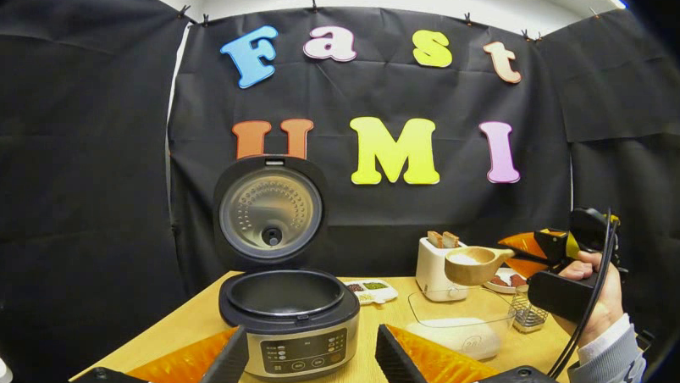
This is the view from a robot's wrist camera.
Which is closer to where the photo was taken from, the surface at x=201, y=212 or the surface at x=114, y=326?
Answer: surface at x=114, y=326
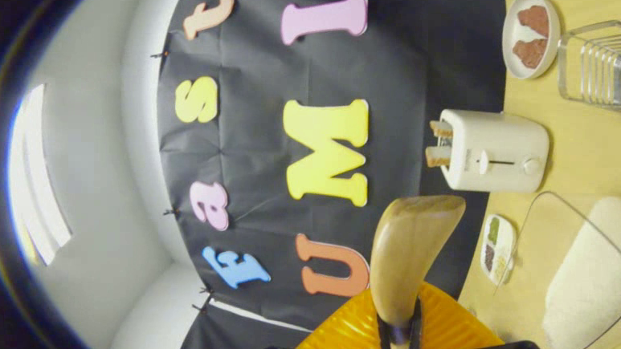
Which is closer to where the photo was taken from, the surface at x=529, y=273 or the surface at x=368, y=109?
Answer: surface at x=529, y=273
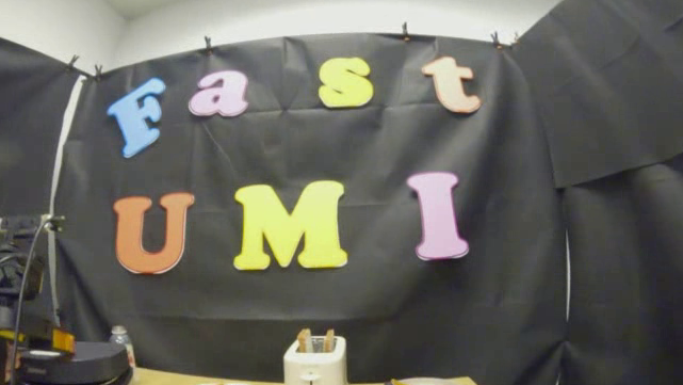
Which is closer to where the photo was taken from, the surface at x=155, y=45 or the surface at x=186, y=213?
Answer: surface at x=186, y=213
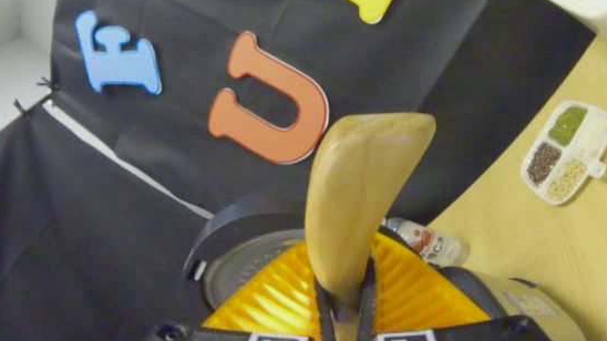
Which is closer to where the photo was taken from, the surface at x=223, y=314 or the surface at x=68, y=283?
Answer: surface at x=223, y=314
